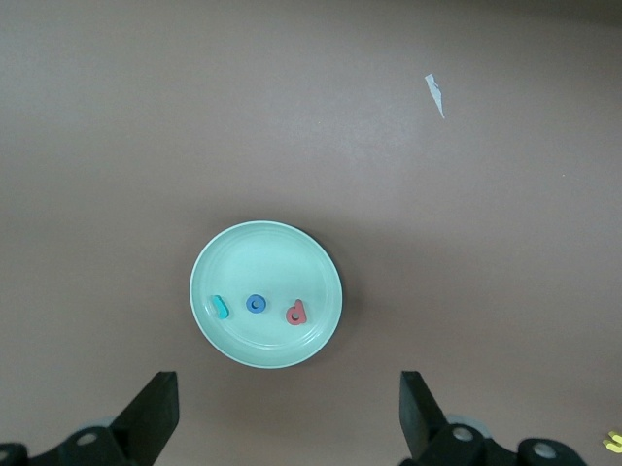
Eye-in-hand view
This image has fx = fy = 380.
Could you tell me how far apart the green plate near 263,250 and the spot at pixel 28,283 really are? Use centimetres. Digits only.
35.0
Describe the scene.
A round mint-green plate sits on a plain greyish-brown surface, holding three small letter-like pieces in teal, blue and red. A pale scrap lies farther up the surface, and a yellow piece is partly visible at the right edge. Two dark gripper fingers reach in from the bottom.
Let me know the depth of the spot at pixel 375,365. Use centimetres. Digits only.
51.4
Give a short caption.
Colorful letter-shaped pieces on a mint plate
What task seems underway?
Possibly moving letter pieces onto or off a plate
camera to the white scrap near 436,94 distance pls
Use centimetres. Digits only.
44.8
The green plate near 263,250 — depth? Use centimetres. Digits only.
49.5
